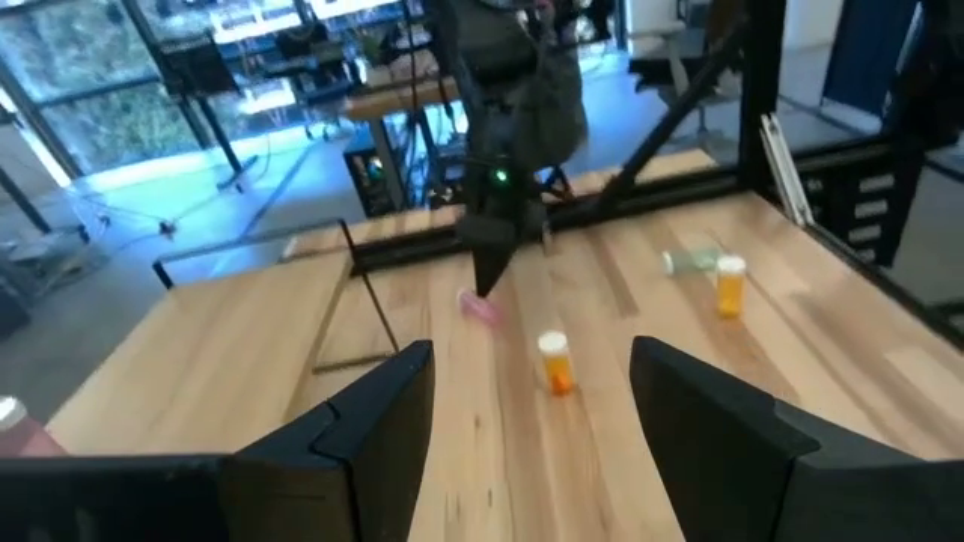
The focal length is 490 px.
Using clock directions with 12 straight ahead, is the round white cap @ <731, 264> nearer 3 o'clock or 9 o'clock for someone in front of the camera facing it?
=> 9 o'clock
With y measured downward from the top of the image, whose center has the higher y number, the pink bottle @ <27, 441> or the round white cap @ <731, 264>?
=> The pink bottle
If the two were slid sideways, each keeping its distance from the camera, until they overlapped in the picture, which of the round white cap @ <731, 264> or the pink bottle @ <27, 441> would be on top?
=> The pink bottle
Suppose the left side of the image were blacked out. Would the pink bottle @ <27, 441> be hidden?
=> Yes
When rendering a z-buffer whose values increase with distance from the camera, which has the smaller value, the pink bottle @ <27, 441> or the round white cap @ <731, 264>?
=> The pink bottle
